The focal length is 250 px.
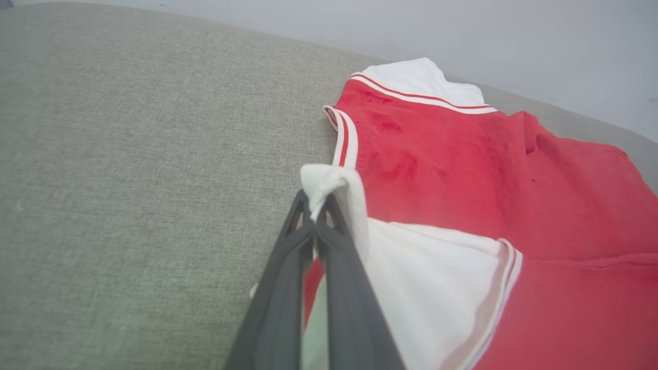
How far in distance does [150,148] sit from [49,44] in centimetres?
17.3

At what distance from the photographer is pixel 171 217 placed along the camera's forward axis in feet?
0.468

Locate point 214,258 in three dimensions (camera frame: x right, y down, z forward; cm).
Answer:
(-6.1, 4.4, 13.6)

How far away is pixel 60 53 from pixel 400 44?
47.1 centimetres

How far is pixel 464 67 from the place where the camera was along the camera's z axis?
0.499 metres

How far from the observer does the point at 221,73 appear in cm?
22.9

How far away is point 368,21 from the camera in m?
0.435

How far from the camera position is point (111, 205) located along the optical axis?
0.456 feet

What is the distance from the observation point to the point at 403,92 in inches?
10.59

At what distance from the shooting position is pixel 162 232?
5.39 inches

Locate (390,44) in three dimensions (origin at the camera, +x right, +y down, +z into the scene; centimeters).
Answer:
(11.6, -24.6, 46.5)

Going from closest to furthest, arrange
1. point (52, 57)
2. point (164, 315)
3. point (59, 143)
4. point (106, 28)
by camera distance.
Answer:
1. point (164, 315)
2. point (59, 143)
3. point (52, 57)
4. point (106, 28)

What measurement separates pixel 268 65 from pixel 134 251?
0.661 feet

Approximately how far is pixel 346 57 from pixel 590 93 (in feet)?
2.030

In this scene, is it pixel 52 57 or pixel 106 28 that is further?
pixel 106 28

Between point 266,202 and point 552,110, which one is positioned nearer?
point 266,202

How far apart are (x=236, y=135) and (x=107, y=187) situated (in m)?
0.083

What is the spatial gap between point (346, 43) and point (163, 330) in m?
0.486

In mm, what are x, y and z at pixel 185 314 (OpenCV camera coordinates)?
(-68, 66, 119)

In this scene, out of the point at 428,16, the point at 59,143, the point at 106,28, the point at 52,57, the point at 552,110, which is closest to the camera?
the point at 59,143

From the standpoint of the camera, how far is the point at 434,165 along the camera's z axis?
0.216 metres

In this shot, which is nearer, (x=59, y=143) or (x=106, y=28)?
(x=59, y=143)

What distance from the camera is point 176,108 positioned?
190 mm
